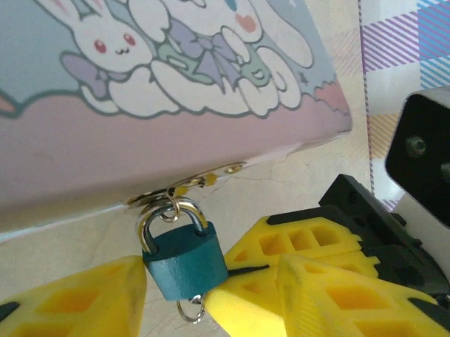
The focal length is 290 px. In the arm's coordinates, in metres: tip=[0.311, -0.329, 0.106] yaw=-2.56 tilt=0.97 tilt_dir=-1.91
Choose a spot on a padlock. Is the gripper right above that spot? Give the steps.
Padlock: at (186, 256)
Spot straight below the gripper: (86, 237)
Offset right in the picture ≈ -0.005 m (measured parallel to the ground, though from here the point appears right of the landing spot)
Offset up in the picture ≈ 0.005 m (measured parallel to the ground, though from here the point appears below the landing spot)
Picture right, in the arm's axes = (cos(yaw), sin(yaw)) = (cos(-2.56), sin(-2.56)) = (-0.836, -0.549)
Picture up, in the arm's axes = (-sin(yaw), cos(yaw)) = (0.549, -0.836)
Move = offset right * picture right + offset up * picture up = -0.005 * (-0.836, -0.549) + 0.005 * (0.549, -0.836) = (0.007, -0.001) m
New position = tip + move = (0.311, -0.329) + (0.007, -0.001) = (0.318, -0.330) m
Distance to move = sqrt(0.007^2 + (-0.001)^2) = 0.007 m
Lined up (within 0.02 m)? 0.007 < 0.02, so yes
